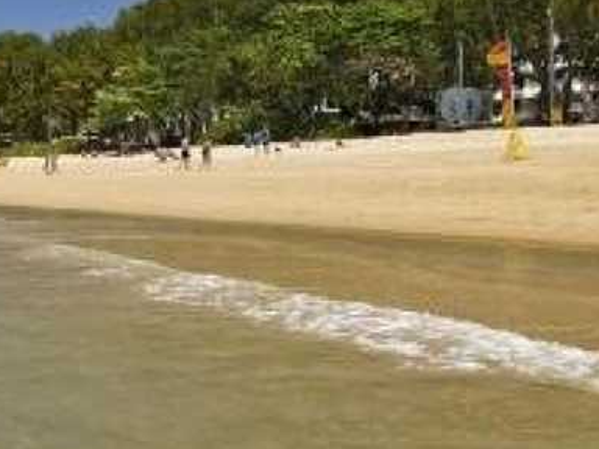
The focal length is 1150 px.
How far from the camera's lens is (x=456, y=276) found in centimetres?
1881

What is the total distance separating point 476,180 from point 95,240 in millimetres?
11580

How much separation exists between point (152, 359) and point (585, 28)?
66187 millimetres

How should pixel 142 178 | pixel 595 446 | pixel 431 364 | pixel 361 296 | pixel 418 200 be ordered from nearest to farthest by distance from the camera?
pixel 595 446 → pixel 431 364 → pixel 361 296 → pixel 418 200 → pixel 142 178

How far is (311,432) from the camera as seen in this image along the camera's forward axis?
27.6 feet

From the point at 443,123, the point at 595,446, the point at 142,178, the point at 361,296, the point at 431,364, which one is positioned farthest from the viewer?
the point at 443,123

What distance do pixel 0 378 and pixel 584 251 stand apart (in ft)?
47.7

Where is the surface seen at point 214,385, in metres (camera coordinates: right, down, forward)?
(-0.75, 1.42, 10.14)

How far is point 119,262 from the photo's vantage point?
22.6m

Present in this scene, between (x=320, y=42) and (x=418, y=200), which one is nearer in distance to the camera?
(x=418, y=200)

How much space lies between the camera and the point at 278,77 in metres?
78.3

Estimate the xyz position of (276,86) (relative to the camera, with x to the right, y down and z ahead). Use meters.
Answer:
(-1.59, -9.58, 79.79)

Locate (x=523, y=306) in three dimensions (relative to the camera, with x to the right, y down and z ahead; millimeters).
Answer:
(2869, 1050, 15060)

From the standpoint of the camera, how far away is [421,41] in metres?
77.4

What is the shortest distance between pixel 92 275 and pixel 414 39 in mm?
59782

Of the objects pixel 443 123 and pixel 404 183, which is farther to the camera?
pixel 443 123

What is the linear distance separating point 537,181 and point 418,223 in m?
3.92

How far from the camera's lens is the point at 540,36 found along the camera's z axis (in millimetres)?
75014

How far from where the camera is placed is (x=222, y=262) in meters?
22.5

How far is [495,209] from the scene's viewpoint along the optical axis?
98.7 ft

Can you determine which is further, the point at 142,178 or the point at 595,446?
the point at 142,178

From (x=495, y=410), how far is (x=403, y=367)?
194 centimetres

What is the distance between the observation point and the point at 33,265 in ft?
71.8
